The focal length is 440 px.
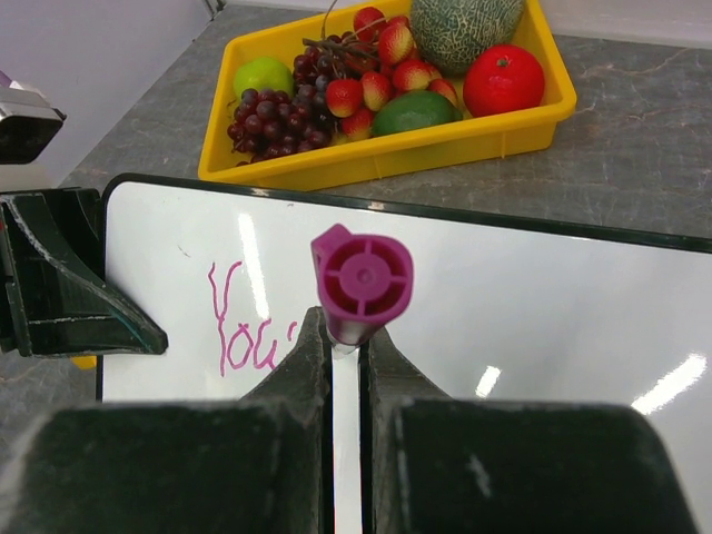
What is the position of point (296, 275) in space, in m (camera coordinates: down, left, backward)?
(0.004, 0.031, -0.232)

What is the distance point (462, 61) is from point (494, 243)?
343mm

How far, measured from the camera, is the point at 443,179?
0.448 m

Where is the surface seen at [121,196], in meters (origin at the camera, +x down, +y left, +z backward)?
(-0.046, 0.149, -0.277)

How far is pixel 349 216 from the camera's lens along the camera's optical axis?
0.710ft

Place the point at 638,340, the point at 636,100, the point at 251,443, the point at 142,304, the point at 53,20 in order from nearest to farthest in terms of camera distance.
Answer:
1. the point at 251,443
2. the point at 638,340
3. the point at 142,304
4. the point at 636,100
5. the point at 53,20

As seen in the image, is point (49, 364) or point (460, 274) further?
point (49, 364)

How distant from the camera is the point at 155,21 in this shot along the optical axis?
0.729 meters

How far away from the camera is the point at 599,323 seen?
176mm

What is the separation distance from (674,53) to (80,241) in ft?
1.922

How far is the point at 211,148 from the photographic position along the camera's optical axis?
474 millimetres

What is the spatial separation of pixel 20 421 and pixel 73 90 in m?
0.488

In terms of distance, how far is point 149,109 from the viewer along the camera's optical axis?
2.147ft

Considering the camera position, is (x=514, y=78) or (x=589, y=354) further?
(x=514, y=78)

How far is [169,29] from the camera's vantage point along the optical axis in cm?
75.3

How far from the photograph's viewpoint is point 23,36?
58.6 cm

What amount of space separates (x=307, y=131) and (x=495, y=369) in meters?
0.360

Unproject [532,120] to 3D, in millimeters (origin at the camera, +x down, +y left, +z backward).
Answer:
(-130, -158, -383)

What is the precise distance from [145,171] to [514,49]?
0.473 meters

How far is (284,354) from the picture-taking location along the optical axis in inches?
9.44

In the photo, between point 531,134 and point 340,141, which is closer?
point 531,134

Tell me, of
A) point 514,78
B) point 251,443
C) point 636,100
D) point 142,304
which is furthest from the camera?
point 636,100

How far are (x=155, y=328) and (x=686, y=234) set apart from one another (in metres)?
0.416
